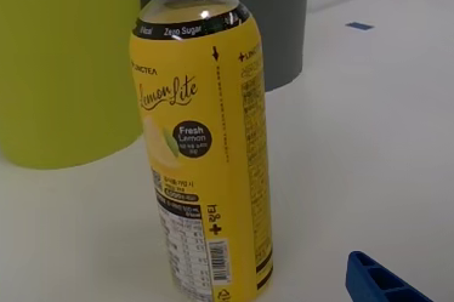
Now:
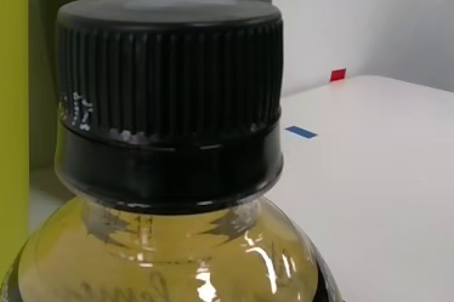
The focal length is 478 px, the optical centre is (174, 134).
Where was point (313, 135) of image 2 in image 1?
[371, 27]
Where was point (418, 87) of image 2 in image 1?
out of view
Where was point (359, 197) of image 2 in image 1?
[400, 66]
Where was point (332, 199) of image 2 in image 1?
[376, 70]
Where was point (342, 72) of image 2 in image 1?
out of view
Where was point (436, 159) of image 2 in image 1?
out of view
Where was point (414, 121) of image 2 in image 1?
out of view
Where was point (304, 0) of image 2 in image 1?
out of view
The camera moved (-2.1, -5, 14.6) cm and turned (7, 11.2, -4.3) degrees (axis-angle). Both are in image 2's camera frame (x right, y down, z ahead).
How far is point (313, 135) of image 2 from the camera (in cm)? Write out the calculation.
Match in image 1: (371, 27)
Lens distortion: small
Without the rotation = (371, 27) rotated by (-7, -11.2, 4.3) degrees = (271, 102)
Disparity in x = 271 - 313 = -42 px
Pixels from centre = 271 - 174 = 97 px
Depth = (focal length · move right - pixels from centre · move ahead) / disparity = (478 · (-2.1) - 97 · 14.6) / (-42) = (-1003.8 - 1416.2) / (-42) = -2420 / (-42) = 57.6 cm
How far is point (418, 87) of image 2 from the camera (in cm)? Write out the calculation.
Match in image 1: out of view, so can't triangulate
Depth ≈ 77.1 cm
